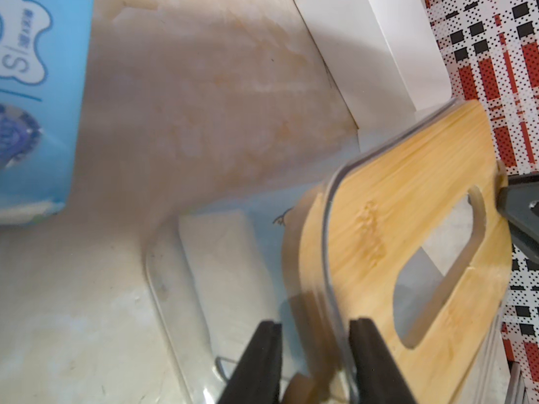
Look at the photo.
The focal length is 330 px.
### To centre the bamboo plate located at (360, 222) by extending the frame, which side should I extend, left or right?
right

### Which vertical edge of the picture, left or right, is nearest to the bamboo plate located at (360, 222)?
right

